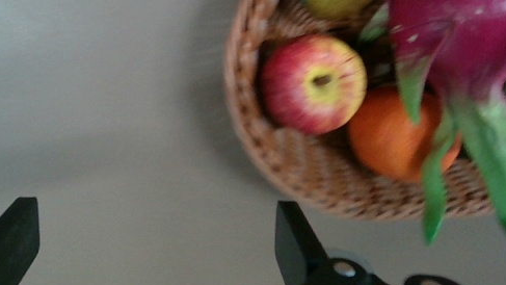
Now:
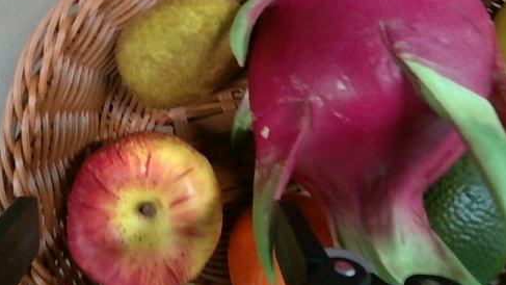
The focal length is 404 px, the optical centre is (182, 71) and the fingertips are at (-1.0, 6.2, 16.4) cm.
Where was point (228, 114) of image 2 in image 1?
[355, 29]
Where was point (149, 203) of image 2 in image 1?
[326, 76]
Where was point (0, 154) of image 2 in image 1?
[236, 38]
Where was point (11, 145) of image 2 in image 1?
[243, 33]
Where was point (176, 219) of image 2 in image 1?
[341, 87]
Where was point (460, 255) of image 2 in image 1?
out of view
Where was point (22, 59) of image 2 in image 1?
out of view
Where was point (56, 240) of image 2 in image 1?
[256, 96]
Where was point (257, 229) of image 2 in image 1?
[405, 94]
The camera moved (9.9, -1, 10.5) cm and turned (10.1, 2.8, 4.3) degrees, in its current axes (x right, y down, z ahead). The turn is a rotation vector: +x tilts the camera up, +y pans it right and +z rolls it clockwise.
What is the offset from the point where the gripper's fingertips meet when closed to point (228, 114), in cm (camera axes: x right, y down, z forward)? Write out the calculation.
Match in image 1: (355, 29)
Lens distortion: small
Corrected for the turn = (355, 29) rotated by (-10.1, -2.8, -4.3) degrees = (330, 89)
Shift in x = 330 - 228 = 102 px
Pixels from centre = 330 - 182 = 148 px
Depth = (focal length · move right - pixels from centre · move ahead) / shift = (404 · 9.9 - 148 · 10.5) / 102 = (3999.6 - 1554) / 102 = 2445.6 / 102 = 24.0 cm
Right of the camera = (x - centre x) · depth / focal length = (228 - 182) · 24.0 / 404 = 2.7 cm
Down from the camera = (y - centre y) · depth / focal length = (114 - 71) · 24.0 / 404 = 2.6 cm
Offset = (right, down, depth) - fingertips = (2.7, 2.6, 24.0) - (-1.0, 6.2, 16.4) = (3.7, -3.6, 7.6) cm
Between the fingers? no
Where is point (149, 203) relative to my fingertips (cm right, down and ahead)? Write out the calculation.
Match in image 1: (326, 76)
Lens distortion: small
Corrected for the turn = (326, 76) rotated by (-10.1, -2.8, -4.3) degrees = (309, 137)
Shift in x = 309 - 149 = 160 px
Pixels from centre = 309 - 182 = 127 px
Depth = (focal length · move right - pixels from centre · move ahead) / shift = (404 · 9.9 - 127 · 10.5) / 160 = (3999.6 - 1333.5) / 160 = 2666.1 / 160 = 16.7 cm
Right of the camera = (x - centre x) · depth / focal length = (149 - 182) · 16.7 / 404 = -1.4 cm
Down from the camera = (y - centre y) · depth / focal length = (203 - 71) · 16.7 / 404 = 5.5 cm
Offset = (right, down, depth) - fingertips = (-1.4, 5.5, 16.7) - (-1.0, 6.2, 16.4) = (-0.4, -0.7, 0.3) cm
Between the fingers? yes
